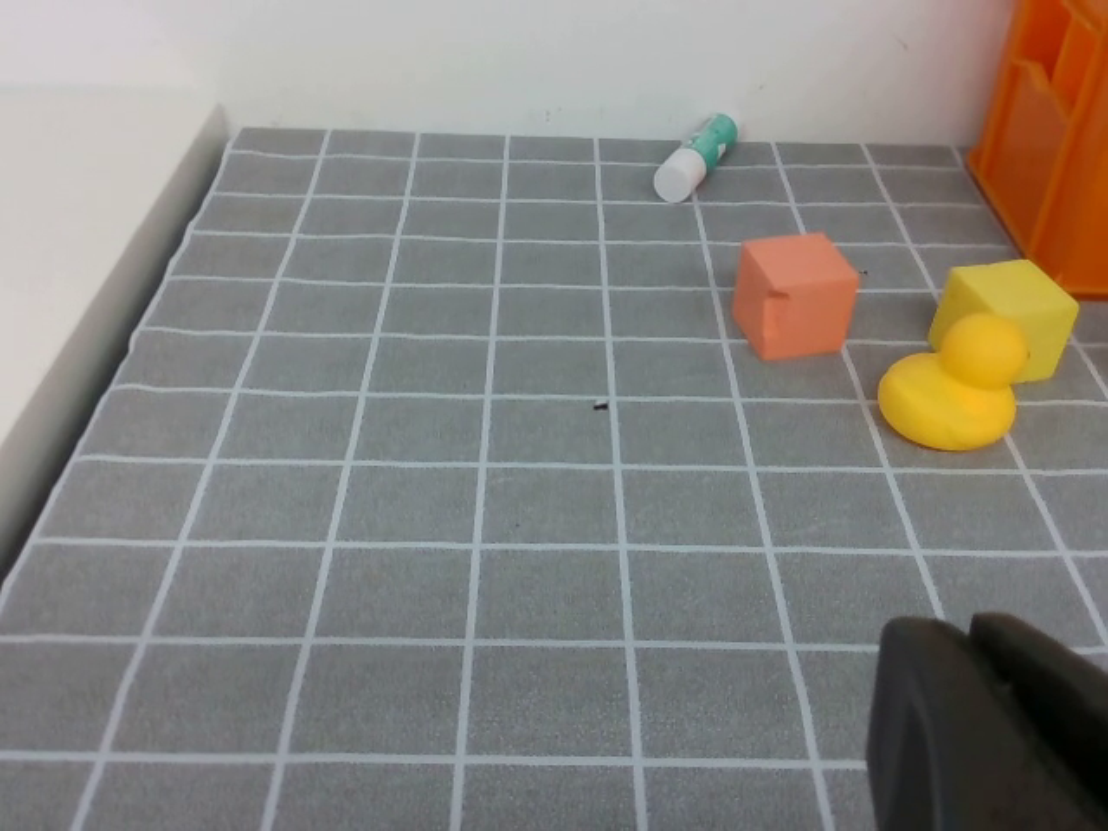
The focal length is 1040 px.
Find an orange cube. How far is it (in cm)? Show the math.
Pixel: (793, 286)
Edge pixels: (795, 236), (795, 357)
Size in the image = 357 - 236 = 121 px
True size ≈ 5.0 cm
Distance = focal length × true size / size in the image = 1040 × 5.0 / 121 = 43.0 cm
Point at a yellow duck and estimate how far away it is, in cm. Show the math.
Pixel: (947, 399)
Edge pixels: (938, 353), (996, 439)
Size in the image = √((996 - 938)² + (439 - 353)²) = 104 px
True size ≈ 3.7 cm
Distance = focal length × true size / size in the image = 1040 × 3.7 / 104 = 37.0 cm
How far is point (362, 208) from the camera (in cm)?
51.9
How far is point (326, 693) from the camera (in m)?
0.303
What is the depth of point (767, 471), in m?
0.379
